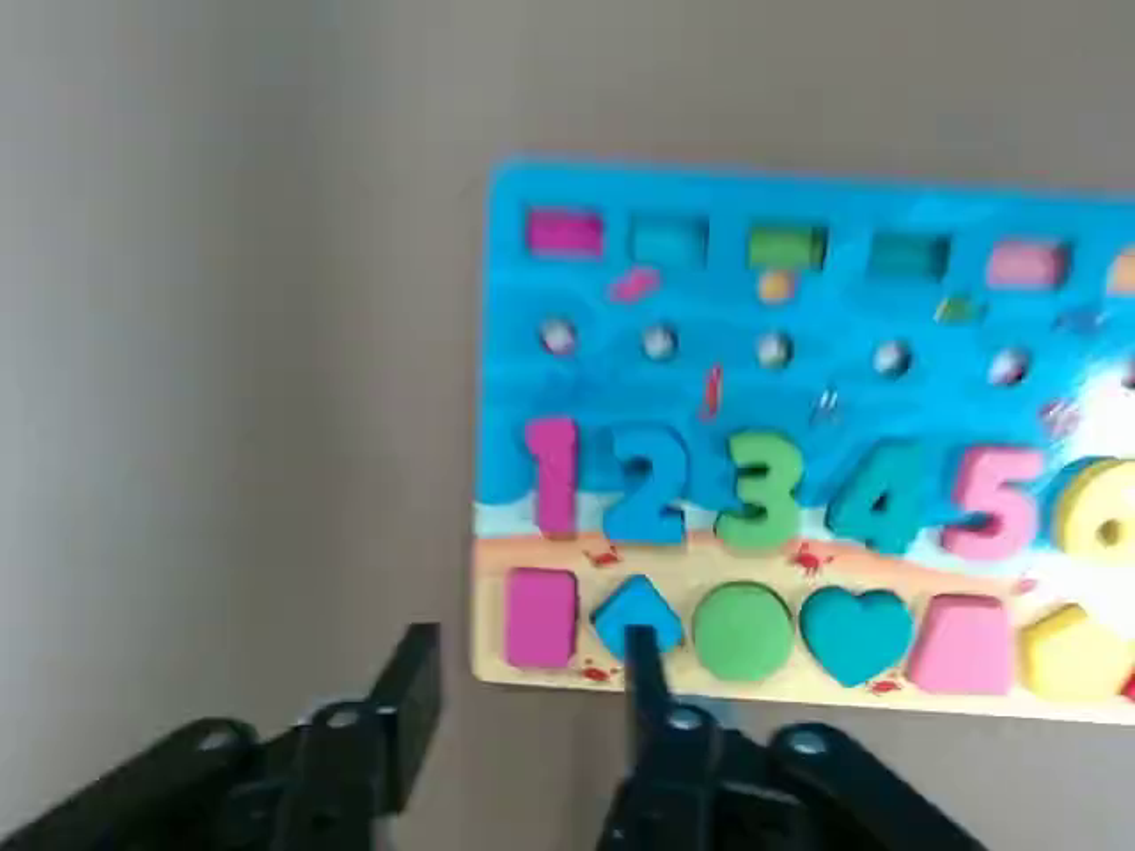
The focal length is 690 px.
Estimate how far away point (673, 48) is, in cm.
21.5
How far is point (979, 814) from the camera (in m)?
0.26
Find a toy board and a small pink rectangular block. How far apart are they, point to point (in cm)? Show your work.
Toy board: pixel (806, 429), depth: about 22.7 cm
Small pink rectangular block: pixel (541, 601), depth: about 23.6 cm
Gap in the image plane: about 10.6 cm
Depth gap = 23.6 - 22.7 = 0.9 cm
Distance = sqrt(gap in the image plane^2 + depth gap^2) = sqrt(10.6^2 + 0.9^2) = 10.6 cm
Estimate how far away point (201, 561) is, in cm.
25.2
